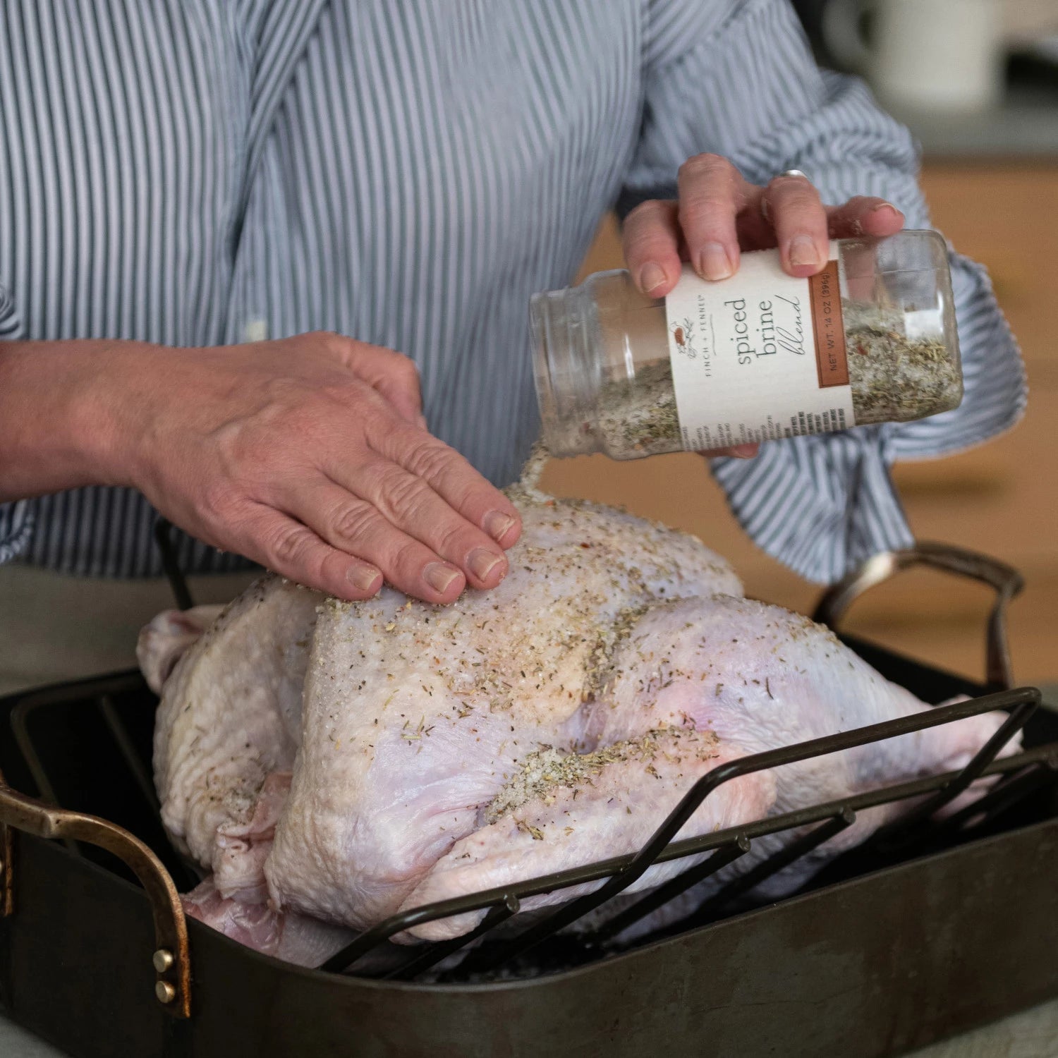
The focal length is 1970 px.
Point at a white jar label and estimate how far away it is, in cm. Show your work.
Location: (759, 353)
Endpoints: (691, 448), (835, 243)
Apparent span = √((835 - 691)² + (448 - 243)²) = 251 px
Physical span ≈ 9.5 cm
Distance from the camera = focal length · physical span / apparent span = 1970 · 9.5 / 251 = 74.6 cm
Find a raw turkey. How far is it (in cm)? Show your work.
Location: (496, 731)
Endpoints: (160, 782), (998, 719)
Apparent span = √((998 - 160)² + (782 - 719)²) = 840 px
Physical span ≈ 32.9 cm
Distance from the camera = focal length · physical span / apparent span = 1970 · 32.9 / 840 = 77.2 cm
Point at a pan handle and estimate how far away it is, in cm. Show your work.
Location: (946, 563)
Endpoints: (848, 573), (1005, 607)
Apparent span = √((1005 - 848)² + (607 - 573)²) = 161 px
Physical span ≈ 7.8 cm
Distance from the camera = focal length · physical span / apparent span = 1970 · 7.8 / 161 = 95.4 cm
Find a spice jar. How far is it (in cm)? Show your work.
Location: (749, 351)
Endpoints: (537, 383), (952, 323)
Apparent span = √((952 - 537)² + (383 - 323)²) = 419 px
Physical span ≈ 16.2 cm
Distance from the camera = focal length · physical span / apparent span = 1970 · 16.2 / 419 = 76.2 cm
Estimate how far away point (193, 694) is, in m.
0.813
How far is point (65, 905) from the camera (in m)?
0.707
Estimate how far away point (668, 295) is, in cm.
76.5
